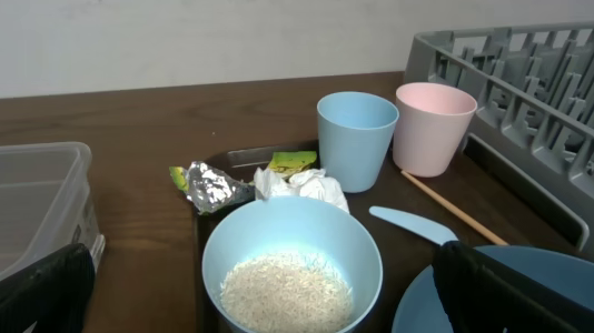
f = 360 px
Along the tool axis, the blue cup at (357, 115) sits beyond the tool tip by 26.8 centimeters.
To line the gripper up with the bowl at (280, 223), it needs to move 1.3 centimeters right.
The fingertips would draw level with the foil at (216, 192) after a forward move of 20.3 centimeters.
